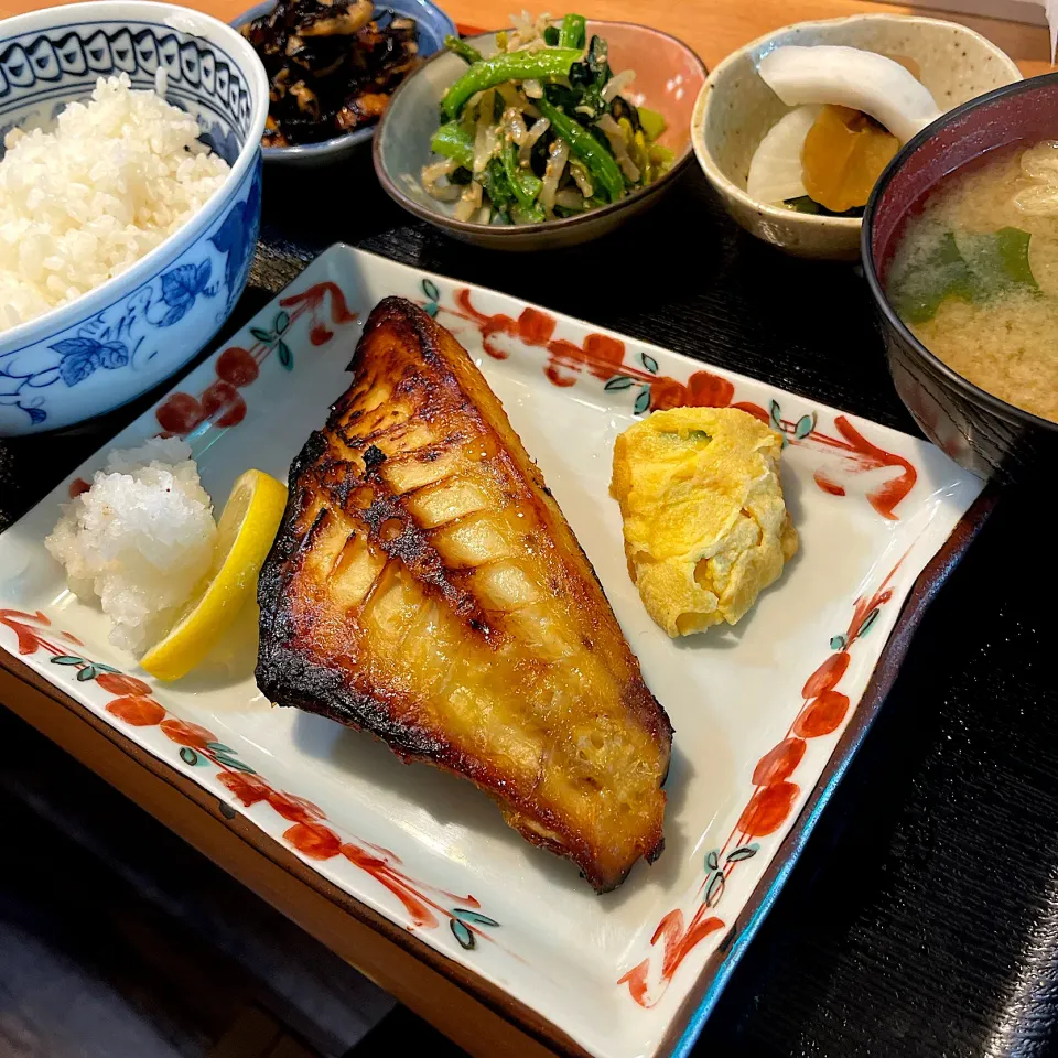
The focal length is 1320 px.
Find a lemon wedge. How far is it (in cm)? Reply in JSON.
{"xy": [224, 574], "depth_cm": 36.5}
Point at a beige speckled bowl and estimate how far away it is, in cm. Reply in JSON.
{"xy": [757, 110], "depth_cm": 43.9}
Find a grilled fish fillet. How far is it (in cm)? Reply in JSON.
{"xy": [460, 606], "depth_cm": 33.4}
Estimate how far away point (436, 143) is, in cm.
46.7
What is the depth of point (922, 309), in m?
0.360
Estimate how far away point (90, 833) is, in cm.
39.8
